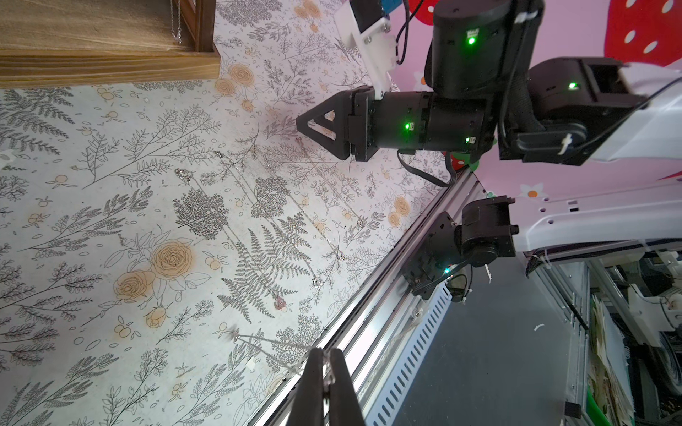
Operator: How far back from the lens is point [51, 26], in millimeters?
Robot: about 274 mm
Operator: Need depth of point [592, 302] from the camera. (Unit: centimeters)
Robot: about 73.5 cm
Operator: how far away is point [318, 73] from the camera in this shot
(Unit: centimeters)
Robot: about 45.8 cm
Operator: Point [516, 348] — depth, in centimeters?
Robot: about 49.0 cm
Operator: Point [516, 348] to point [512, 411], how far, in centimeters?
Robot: about 11.0 cm
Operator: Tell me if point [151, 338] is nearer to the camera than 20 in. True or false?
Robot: true
